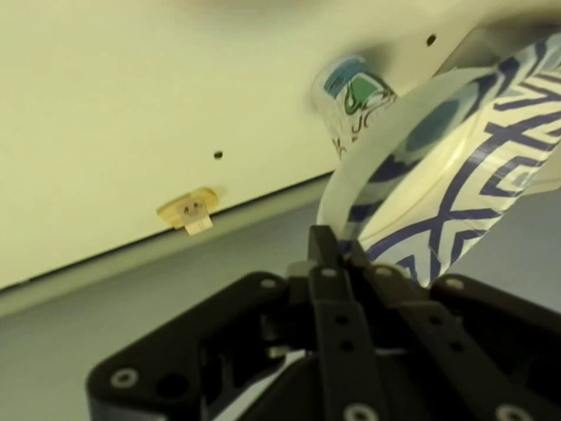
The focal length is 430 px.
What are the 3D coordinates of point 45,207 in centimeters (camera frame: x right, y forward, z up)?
(-22.7, 40.1, 0.3)

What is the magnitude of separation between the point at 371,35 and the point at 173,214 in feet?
0.930

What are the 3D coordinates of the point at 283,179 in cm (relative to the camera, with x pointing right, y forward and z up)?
(0.4, 57.8, 4.1)

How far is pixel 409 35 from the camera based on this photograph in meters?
0.414

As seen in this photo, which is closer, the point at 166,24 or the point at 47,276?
the point at 166,24

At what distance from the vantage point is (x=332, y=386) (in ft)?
0.250

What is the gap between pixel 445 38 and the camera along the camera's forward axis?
17.50 inches

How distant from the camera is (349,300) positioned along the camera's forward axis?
4.36 inches

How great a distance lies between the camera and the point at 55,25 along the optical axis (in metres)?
0.250

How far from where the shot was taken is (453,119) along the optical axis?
139 millimetres

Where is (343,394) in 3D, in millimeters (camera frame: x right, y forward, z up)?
(11, 74, -31)

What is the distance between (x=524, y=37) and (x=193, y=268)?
0.506 meters

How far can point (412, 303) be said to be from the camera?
0.108m

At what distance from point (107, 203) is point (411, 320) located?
402 mm

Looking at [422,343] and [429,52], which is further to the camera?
[429,52]

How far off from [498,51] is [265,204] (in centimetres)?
36.4

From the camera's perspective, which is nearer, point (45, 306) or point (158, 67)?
point (158, 67)

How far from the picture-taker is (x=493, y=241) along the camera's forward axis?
669 mm

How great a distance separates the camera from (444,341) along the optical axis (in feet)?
0.307

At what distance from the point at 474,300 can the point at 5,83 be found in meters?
0.296

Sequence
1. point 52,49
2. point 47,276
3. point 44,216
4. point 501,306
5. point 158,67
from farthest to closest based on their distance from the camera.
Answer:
point 47,276, point 44,216, point 158,67, point 52,49, point 501,306

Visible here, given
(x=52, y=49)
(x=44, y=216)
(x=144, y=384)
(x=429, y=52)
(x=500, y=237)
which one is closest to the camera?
(x=144, y=384)

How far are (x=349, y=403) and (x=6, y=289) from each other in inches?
24.57
